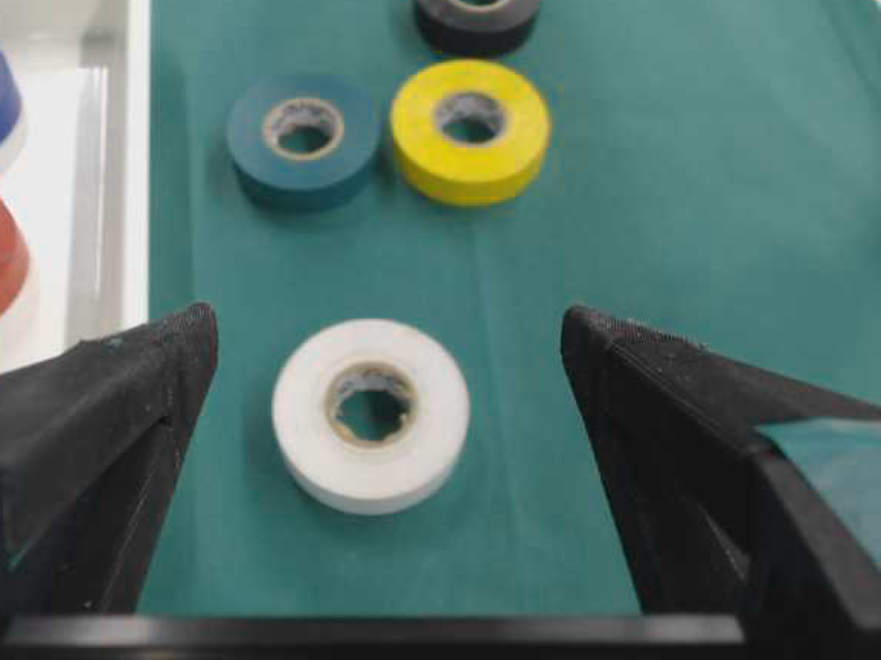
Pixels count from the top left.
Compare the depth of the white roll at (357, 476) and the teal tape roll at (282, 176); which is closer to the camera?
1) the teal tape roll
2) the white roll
2
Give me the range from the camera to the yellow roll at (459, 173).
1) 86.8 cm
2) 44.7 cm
2
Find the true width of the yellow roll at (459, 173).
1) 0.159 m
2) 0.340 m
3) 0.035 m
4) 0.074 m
4
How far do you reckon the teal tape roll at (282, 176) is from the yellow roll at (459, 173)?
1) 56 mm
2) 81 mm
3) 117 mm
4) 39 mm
2
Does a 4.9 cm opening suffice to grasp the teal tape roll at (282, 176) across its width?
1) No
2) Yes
1
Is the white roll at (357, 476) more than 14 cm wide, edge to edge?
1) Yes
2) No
2
